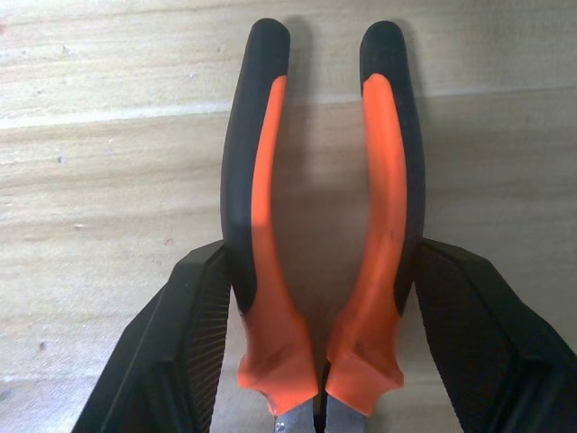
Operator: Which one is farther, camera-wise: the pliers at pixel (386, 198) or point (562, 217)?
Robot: point (562, 217)
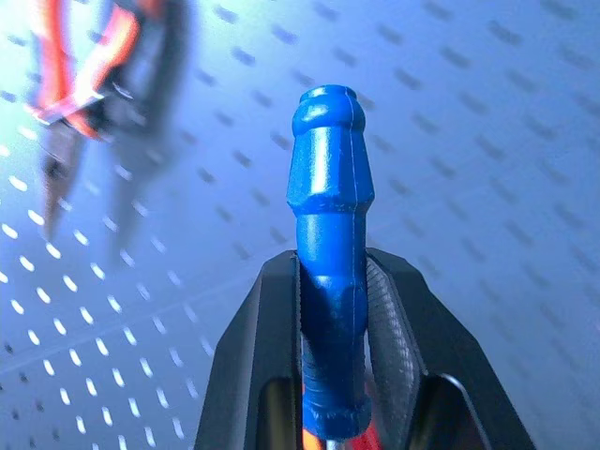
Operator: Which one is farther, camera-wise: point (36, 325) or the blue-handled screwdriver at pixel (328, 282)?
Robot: point (36, 325)
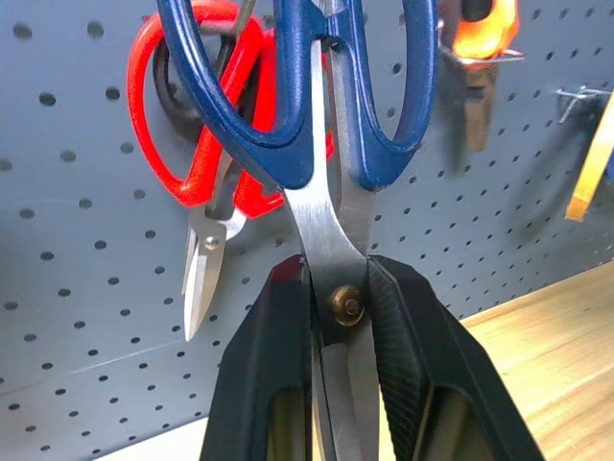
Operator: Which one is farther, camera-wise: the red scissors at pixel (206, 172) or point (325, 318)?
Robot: red scissors at pixel (206, 172)
